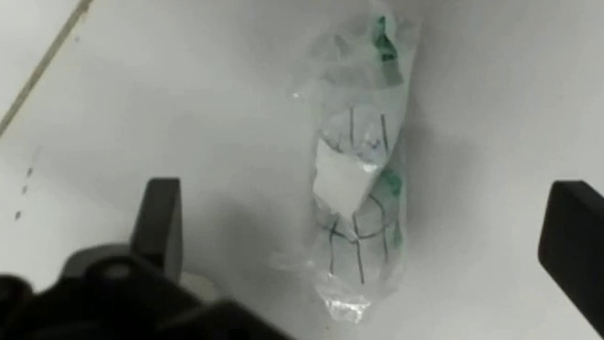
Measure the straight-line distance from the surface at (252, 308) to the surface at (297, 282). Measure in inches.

0.7 in.

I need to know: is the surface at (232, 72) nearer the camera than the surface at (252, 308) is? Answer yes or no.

Yes.

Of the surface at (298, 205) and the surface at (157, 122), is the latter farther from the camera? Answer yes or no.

No.

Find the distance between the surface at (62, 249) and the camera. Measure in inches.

7.3 in.

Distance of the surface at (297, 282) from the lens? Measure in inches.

8.7 in.

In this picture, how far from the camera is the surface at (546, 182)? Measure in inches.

9.6 in.

